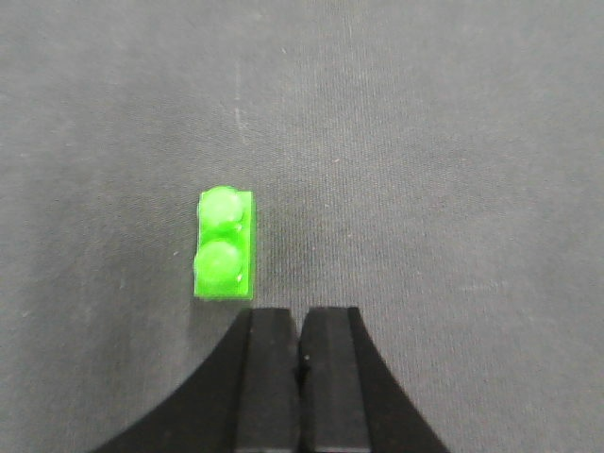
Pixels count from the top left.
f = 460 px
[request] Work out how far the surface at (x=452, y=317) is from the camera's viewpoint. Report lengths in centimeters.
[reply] about 29.4 centimeters
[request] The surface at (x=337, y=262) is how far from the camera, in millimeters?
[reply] about 303 millimeters
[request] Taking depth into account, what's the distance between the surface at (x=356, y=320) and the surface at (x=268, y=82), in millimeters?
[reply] about 271 millimeters
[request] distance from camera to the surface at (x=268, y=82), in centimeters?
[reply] about 34.5 centimeters
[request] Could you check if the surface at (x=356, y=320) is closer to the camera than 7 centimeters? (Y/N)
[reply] N
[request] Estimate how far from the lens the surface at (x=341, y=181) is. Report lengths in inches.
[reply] about 12.6 inches
